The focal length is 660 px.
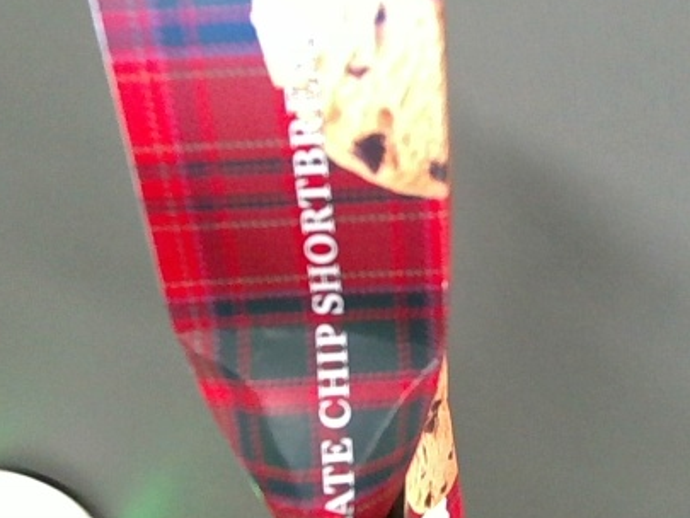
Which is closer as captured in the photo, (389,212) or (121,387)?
(389,212)

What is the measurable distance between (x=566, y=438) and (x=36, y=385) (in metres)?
0.43

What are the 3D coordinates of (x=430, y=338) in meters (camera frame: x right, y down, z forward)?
(0.013, 0.012, 0.097)

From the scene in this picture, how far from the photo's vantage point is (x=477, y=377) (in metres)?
0.49

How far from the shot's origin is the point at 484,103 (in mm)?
419

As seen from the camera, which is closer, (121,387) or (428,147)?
(428,147)

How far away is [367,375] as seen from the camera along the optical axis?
97mm

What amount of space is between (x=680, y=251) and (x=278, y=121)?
1.365ft

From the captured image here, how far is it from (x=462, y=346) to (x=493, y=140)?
0.509ft

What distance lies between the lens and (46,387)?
570 millimetres

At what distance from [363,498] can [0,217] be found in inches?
19.26

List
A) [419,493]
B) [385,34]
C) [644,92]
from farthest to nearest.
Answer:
1. [644,92]
2. [419,493]
3. [385,34]

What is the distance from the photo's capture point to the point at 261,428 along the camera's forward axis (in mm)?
99

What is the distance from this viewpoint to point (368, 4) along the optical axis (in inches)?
3.27

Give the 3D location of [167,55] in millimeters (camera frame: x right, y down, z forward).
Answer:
(-22, -26, 86)

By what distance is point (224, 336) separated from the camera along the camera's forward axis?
0.316 ft

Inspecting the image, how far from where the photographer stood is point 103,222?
50.1 centimetres

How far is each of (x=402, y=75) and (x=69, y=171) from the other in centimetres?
45.4

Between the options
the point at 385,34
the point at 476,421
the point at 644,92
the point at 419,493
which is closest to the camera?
the point at 385,34

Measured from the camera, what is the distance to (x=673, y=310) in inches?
17.55

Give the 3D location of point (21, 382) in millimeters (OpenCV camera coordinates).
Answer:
(-267, 103, 572)

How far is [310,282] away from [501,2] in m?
0.35

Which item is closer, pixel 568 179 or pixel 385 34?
pixel 385 34
